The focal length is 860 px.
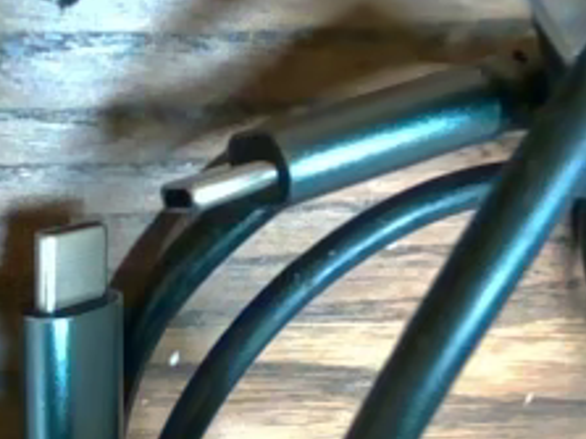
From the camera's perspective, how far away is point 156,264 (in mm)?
90

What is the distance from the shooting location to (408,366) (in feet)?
0.22

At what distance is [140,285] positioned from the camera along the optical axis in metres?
0.09

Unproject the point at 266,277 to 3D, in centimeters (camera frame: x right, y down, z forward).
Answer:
(-0.3, 0.7, 9.8)

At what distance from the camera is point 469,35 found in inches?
3.89

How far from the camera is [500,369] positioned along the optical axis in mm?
120

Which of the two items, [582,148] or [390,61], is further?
[390,61]

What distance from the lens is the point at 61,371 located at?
0.264ft

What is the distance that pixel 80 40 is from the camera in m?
0.08

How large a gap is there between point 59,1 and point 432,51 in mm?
41

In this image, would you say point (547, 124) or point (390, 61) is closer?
point (547, 124)

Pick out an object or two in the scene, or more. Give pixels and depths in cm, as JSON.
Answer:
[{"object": "grey plug", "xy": [61, 369], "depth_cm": 8.0}]

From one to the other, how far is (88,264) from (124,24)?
0.076 feet

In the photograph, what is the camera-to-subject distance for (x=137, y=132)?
8.6cm

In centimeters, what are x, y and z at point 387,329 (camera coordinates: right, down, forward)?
(1.1, 1.4, 10.9)

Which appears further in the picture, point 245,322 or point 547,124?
point 245,322

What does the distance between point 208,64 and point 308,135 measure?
0.01m

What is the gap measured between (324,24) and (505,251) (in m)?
0.04
